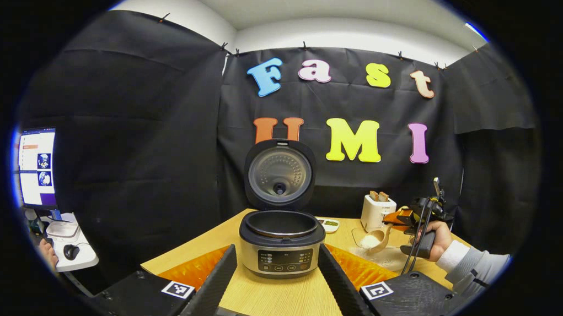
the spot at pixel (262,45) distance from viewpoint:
123 cm
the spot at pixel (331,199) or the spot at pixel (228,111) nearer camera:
The spot at pixel (331,199)
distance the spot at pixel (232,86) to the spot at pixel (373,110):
101 cm
